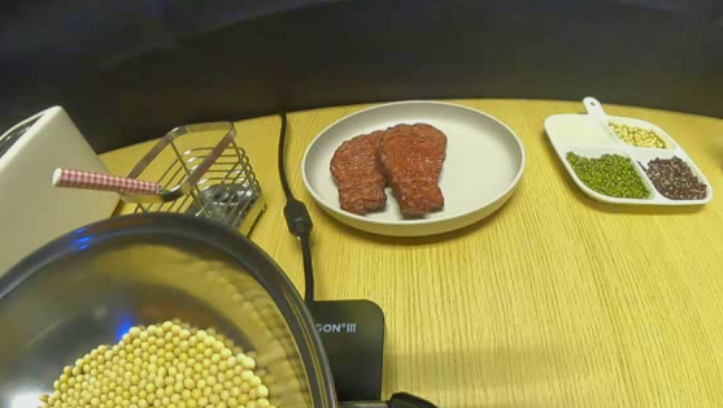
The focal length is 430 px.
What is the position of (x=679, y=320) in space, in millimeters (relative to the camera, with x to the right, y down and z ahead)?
(255, 86, 249)

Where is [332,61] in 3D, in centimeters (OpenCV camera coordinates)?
(-3.7, -21.4, 51.6)

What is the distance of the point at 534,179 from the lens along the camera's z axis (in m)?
0.394

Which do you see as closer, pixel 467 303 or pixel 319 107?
pixel 467 303

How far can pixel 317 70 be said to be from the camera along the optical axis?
1.729ft

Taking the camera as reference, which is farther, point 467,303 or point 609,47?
point 609,47

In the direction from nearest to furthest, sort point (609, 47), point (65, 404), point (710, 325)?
point (65, 404) → point (710, 325) → point (609, 47)

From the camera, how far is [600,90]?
497 millimetres

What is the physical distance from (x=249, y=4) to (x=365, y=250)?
14.87 inches

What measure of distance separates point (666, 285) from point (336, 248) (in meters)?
0.291

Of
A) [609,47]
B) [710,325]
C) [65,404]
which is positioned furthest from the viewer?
[609,47]

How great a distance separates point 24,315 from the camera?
190 mm

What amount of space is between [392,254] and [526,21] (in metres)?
0.375

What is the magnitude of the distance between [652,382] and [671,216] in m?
0.206

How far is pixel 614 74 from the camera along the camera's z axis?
1.554 ft

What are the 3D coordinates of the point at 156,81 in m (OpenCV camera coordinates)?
(-0.286, -0.216, 0.523)

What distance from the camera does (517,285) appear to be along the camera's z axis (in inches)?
11.86

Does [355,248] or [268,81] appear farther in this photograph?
[268,81]

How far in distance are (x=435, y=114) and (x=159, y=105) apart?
39.5 centimetres

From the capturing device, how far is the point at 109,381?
7.45 inches

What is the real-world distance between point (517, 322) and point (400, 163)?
0.193 m

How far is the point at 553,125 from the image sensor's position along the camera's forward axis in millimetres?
440

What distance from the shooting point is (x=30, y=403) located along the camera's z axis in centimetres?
17.4
